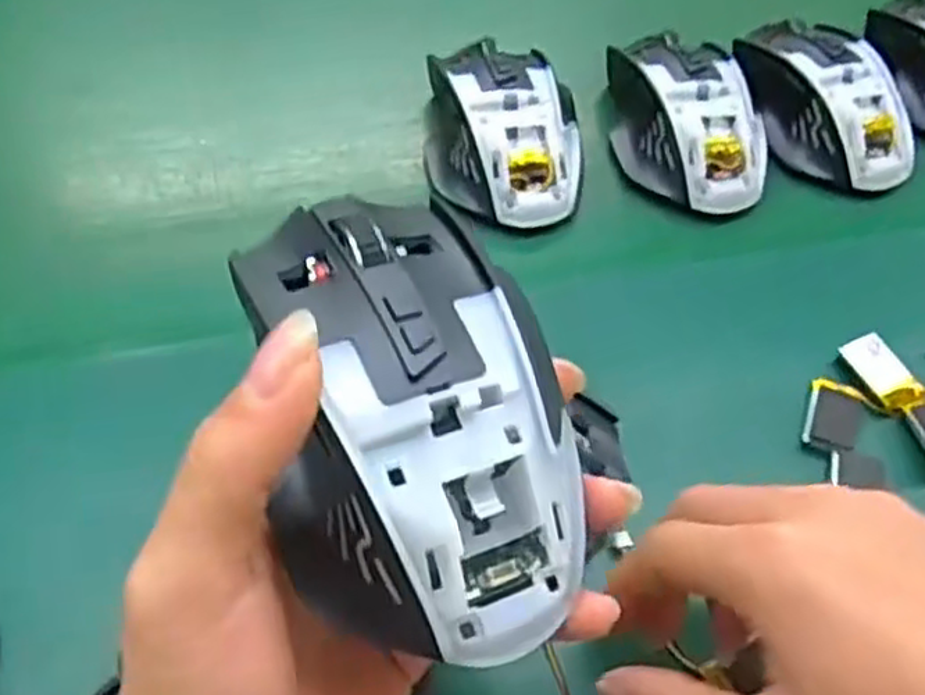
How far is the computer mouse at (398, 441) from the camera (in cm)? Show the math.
Opposite edges: (383, 205), (454, 665)
Actual size ≈ 11.0 cm
Apparent size = sqrt((454 - 383)^2 + (665 - 205)^2) = 465 px
Focal length ≈ 920 px
Depth = focal length * actual size / apparent size = 920 * 11.0 / 465 = 21.8 cm
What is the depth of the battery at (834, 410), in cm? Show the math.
Opposite edges: (843, 384), (823, 451)
Actual size ≈ 2.8 cm
Apparent size = sqrt((843 - 823)^2 + (451 - 384)^2) = 70 px
Depth = focal length * actual size / apparent size = 920 * 2.8 / 70 = 36.8 cm
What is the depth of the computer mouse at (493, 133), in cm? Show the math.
Opposite edges: (493, 39), (493, 222)
Actual size ≈ 8.8 cm
Apparent size = 222 - 39 = 183 px
Depth = focal length * actual size / apparent size = 920 * 8.8 / 183 = 44.2 cm
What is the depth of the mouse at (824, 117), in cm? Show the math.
Opposite edges: (794, 19), (859, 193)
Actual size ≈ 9.5 cm
Apparent size = sqrt((859 - 794)^2 + (193 - 19)^2) = 186 px
Depth = focal length * actual size / apparent size = 920 * 9.5 / 186 = 47.0 cm
